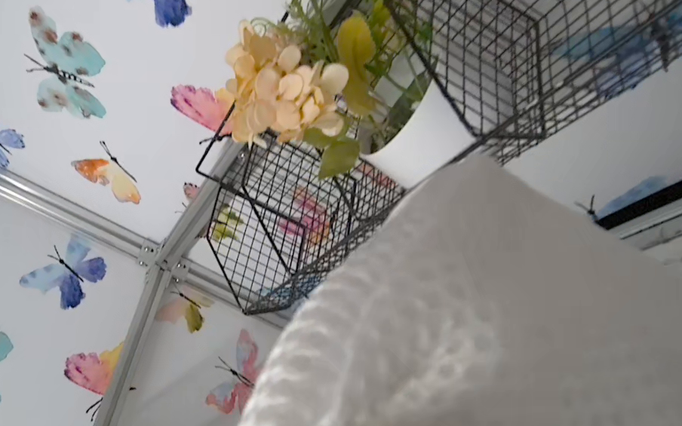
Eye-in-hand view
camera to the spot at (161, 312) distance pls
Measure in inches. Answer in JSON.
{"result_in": 31.6}

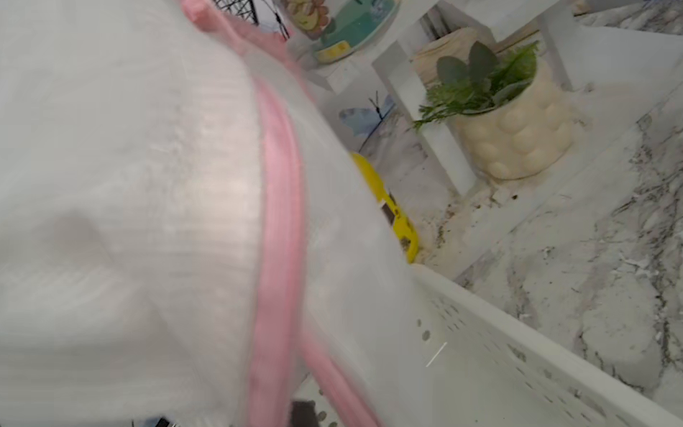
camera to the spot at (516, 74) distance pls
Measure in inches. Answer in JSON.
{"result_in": 17.0}

